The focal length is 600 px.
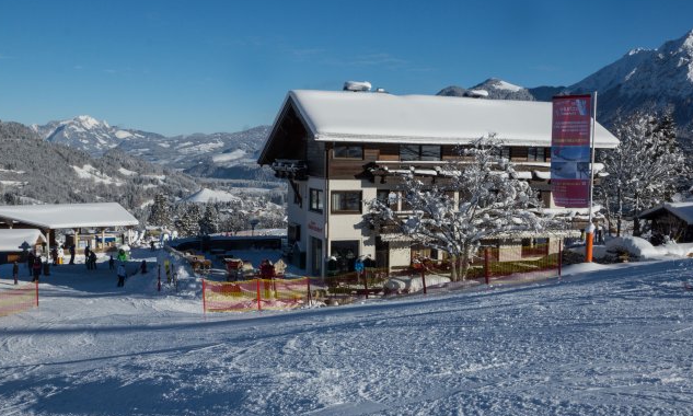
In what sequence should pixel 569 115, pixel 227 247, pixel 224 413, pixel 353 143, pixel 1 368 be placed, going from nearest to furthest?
pixel 224 413, pixel 1 368, pixel 569 115, pixel 353 143, pixel 227 247

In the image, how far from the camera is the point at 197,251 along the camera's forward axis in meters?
36.7

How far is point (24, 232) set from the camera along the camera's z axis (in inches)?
1297

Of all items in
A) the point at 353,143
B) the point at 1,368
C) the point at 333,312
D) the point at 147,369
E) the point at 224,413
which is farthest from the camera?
the point at 353,143

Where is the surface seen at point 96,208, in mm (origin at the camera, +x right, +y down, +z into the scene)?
(-16088, 38, 39696)

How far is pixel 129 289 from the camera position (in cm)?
2364

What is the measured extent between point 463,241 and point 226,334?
36.7 ft

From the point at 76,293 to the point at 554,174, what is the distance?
17626 mm

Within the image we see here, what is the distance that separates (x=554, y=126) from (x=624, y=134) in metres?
35.4

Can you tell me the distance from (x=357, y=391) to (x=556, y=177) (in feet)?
44.8

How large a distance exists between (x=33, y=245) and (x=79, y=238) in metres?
8.12

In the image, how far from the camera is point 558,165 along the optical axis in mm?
18733

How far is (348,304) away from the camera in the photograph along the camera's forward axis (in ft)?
55.6

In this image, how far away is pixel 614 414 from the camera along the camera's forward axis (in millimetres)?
5754

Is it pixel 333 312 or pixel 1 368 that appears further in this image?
pixel 333 312

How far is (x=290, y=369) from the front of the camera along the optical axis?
8.49 meters

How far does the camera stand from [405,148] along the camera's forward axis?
28362 mm

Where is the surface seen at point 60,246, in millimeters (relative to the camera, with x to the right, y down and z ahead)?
(-16796, 2291, 36272)

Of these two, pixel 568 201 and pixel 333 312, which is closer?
pixel 333 312

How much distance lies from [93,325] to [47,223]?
22952 mm

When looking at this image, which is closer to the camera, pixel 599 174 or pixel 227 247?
pixel 599 174

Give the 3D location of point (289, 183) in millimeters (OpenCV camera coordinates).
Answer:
(-3080, -1338, 33006)

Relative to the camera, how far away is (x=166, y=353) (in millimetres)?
10742
